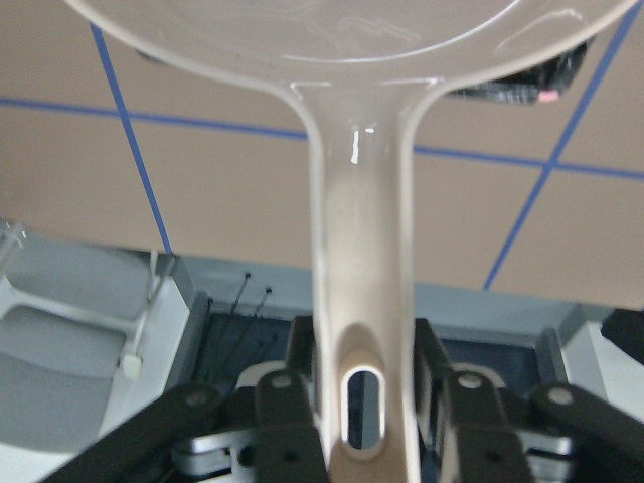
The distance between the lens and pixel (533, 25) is 15.7 cm.
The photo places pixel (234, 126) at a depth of 50.3 cm.
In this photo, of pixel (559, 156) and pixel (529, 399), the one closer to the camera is pixel (529, 399).
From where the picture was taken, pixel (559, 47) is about 14.3 cm away.
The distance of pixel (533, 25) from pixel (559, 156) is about 37.2 cm.
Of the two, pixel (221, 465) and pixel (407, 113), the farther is pixel (407, 113).
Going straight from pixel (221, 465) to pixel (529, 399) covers 6.8 cm.
